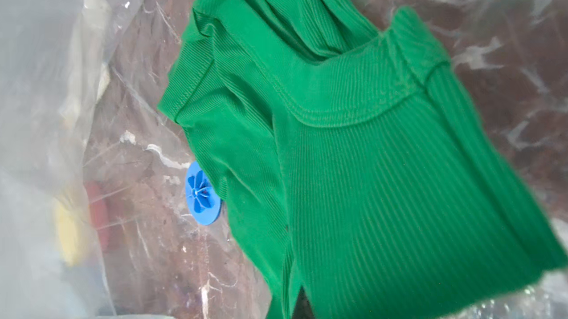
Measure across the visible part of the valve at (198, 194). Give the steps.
Real size ~ 5.3 cm
Opposite edges: (186, 173), (214, 221)
Apparent size = sqrt((214 - 186)**2 + (221 - 173)**2) = 56 px
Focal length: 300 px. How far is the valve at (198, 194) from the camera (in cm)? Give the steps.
Depth = focal length * real size / apparent size = 300 * 5.3 / 56 = 28.4 cm
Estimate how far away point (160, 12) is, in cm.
31.2
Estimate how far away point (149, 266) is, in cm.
35.5
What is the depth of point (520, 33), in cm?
12.9
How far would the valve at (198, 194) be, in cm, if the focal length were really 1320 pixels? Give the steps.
Depth = focal length * real size / apparent size = 1320 * 5.3 / 56 = 124.9 cm
